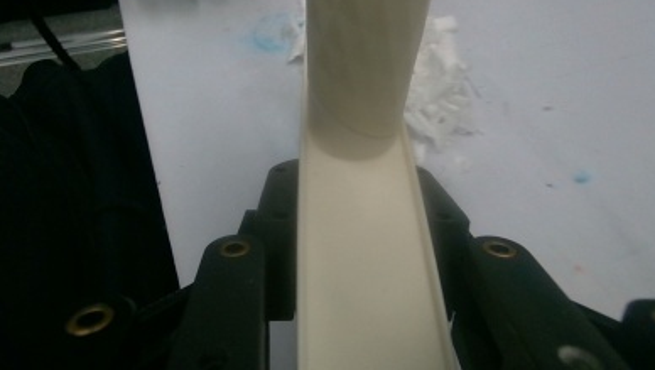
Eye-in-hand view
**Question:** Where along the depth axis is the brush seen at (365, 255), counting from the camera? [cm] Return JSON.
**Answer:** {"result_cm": 7.7}

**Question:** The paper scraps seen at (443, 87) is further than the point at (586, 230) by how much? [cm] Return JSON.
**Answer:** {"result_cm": 4.4}

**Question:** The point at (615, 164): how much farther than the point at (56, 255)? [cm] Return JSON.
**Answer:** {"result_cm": 4.7}

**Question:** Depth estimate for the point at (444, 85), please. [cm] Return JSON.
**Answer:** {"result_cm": 24.6}

